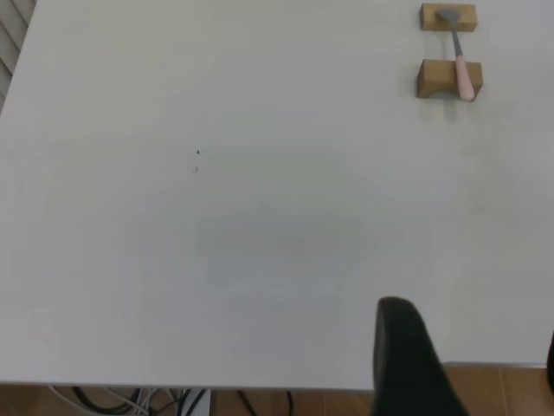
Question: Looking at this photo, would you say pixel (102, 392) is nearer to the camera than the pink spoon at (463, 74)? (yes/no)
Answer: No

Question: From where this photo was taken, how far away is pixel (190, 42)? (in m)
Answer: 0.613

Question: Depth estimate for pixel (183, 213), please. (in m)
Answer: 0.516

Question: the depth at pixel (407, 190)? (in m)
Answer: 0.525

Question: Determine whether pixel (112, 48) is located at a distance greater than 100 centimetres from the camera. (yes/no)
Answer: No

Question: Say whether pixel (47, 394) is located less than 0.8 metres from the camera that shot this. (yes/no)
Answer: No

